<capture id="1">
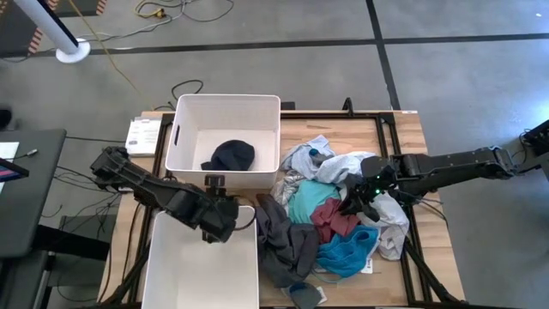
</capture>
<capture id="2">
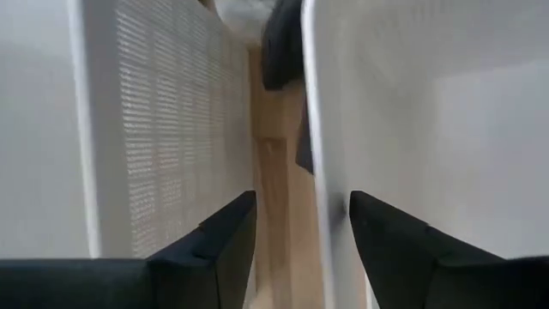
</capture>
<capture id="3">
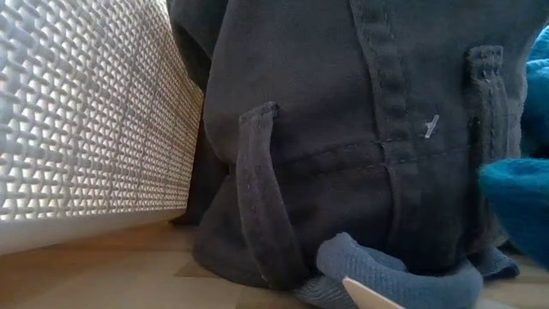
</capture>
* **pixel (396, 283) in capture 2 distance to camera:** 7.2 centimetres
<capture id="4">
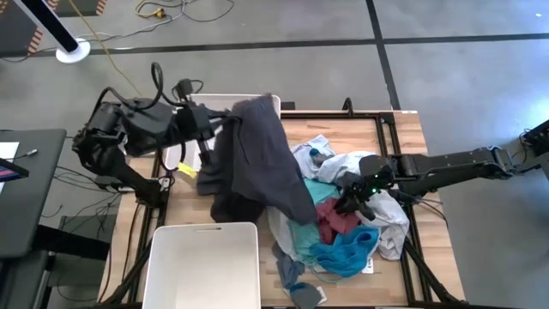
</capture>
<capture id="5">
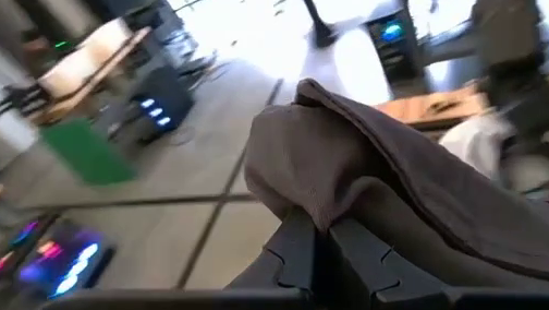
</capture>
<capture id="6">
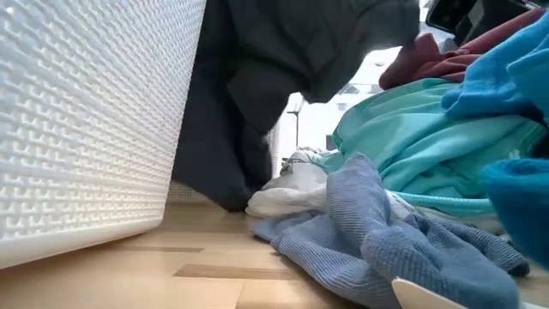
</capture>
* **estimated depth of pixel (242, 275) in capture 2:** 8.3 centimetres
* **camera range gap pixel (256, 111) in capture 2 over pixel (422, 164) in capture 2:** 7.4 centimetres
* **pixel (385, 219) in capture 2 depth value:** 8.0 centimetres
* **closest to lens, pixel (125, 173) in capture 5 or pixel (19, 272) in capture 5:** Pixel (19, 272) in capture 5
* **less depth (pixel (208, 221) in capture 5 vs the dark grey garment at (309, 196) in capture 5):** The dark grey garment at (309, 196) in capture 5
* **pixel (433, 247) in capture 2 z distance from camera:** 6.4 centimetres
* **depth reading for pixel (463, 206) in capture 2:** 25.0 centimetres
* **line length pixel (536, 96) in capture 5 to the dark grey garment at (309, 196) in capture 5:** 43.0 centimetres
